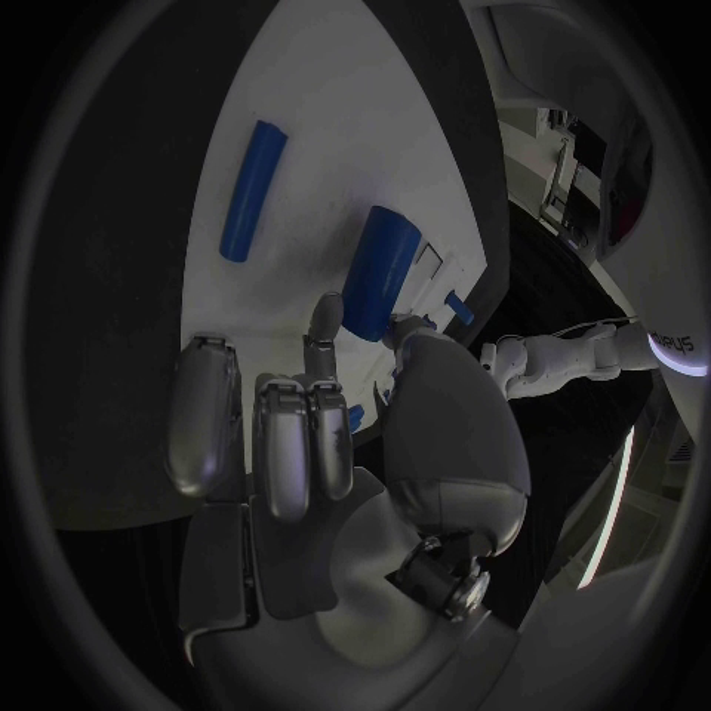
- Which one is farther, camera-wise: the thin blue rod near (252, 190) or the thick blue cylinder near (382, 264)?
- I think the thick blue cylinder.
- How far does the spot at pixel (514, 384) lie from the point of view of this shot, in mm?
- Maybe 364 mm.
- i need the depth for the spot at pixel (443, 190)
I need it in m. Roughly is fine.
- Around 0.14 m.
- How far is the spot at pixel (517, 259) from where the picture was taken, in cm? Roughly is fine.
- About 105 cm.
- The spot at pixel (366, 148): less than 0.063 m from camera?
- No
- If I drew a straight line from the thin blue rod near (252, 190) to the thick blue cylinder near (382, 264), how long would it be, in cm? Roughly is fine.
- About 7 cm.
